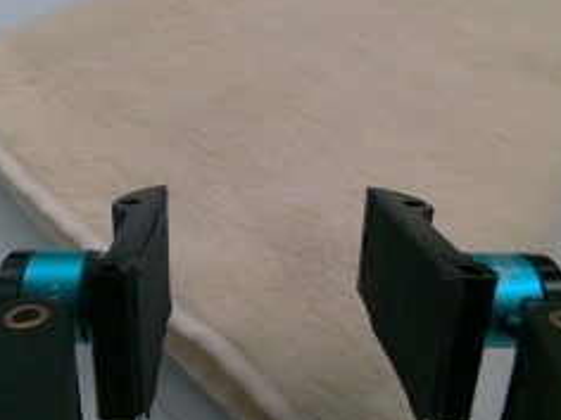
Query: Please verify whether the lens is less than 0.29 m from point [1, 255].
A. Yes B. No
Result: A. Yes
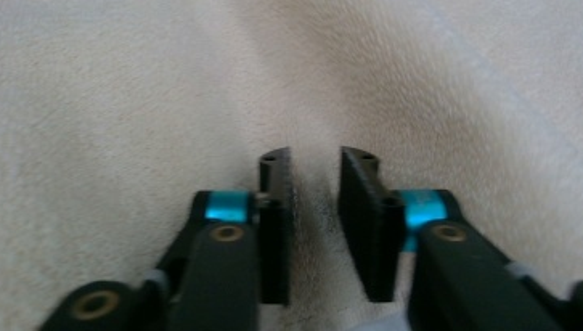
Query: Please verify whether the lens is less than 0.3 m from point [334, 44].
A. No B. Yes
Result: B. Yes
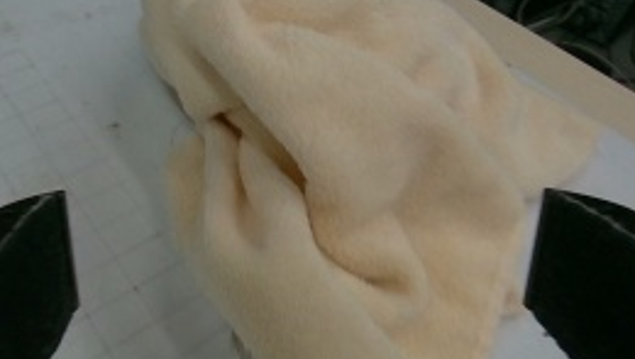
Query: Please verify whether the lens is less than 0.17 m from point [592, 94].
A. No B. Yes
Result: A. No
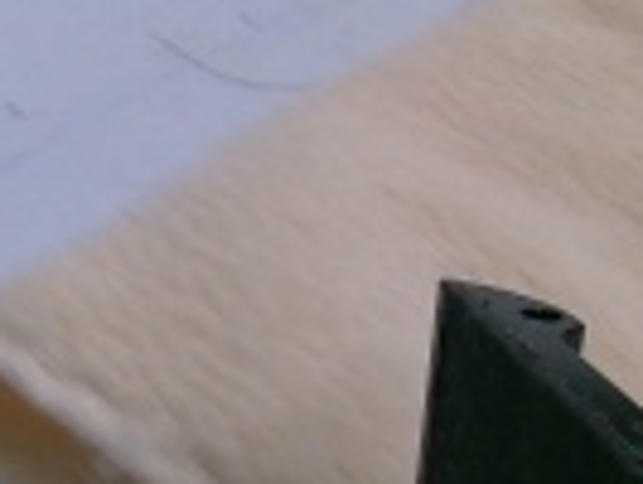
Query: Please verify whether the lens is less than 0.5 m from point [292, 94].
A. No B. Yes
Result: B. Yes
